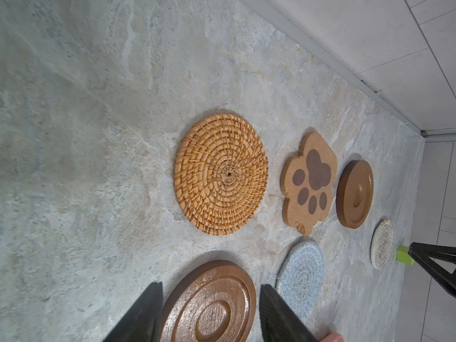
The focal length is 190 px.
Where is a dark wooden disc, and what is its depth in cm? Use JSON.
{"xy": [355, 188], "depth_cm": 32.5}
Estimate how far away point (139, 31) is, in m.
0.137
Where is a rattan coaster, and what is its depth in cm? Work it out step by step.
Position in the image: (222, 166)
Edge pixels: (202, 230), (239, 117)
Size in pixels = sqrt((239 - 202)^2 + (230 - 117)^2) = 119 px
Actual size ≈ 10.6 cm
Distance from the camera = focal length * actual size / size in pixels = 190 * 10.6 / 119 = 16.9 cm
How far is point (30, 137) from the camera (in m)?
0.112
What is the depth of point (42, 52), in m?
0.111
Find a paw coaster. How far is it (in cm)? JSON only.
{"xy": [307, 178], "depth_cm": 25.2}
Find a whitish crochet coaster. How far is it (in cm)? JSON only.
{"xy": [383, 235], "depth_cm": 43.0}
